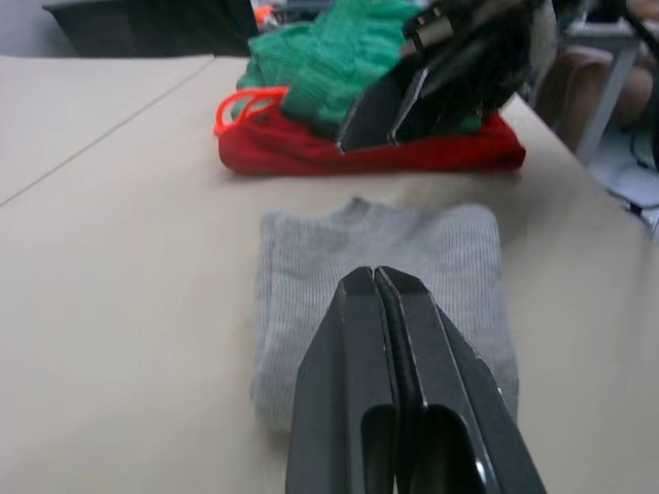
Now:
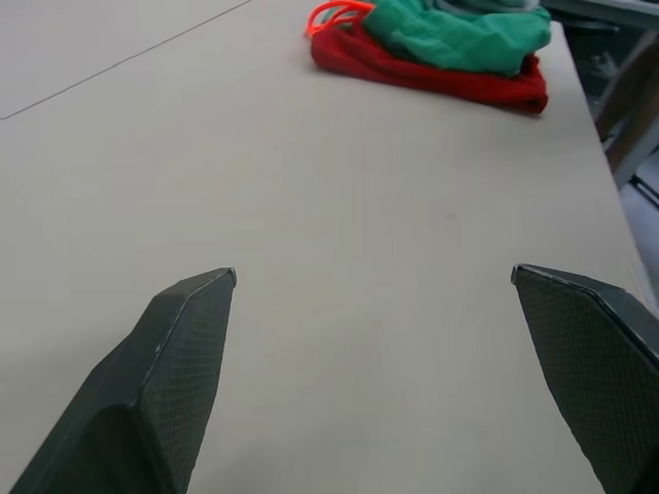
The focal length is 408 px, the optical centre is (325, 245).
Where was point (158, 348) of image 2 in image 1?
on the gripper
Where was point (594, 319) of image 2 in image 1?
on the gripper
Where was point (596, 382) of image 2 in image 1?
on the gripper
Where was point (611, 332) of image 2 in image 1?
on the gripper
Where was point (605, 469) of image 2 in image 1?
on the gripper
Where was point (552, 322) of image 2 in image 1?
on the gripper
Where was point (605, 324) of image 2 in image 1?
on the gripper
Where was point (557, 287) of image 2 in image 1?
on the gripper
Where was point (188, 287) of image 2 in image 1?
on the gripper
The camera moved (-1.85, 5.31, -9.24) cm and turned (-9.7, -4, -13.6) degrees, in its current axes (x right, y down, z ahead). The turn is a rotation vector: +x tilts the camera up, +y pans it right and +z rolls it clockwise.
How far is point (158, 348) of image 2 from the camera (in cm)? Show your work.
Same point in image 1: it moves with the camera, so can't triangulate
Depth by eye ~ 6.1 cm
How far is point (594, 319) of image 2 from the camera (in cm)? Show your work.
Same point in image 1: it moves with the camera, so can't triangulate
Depth by eye ~ 7.0 cm
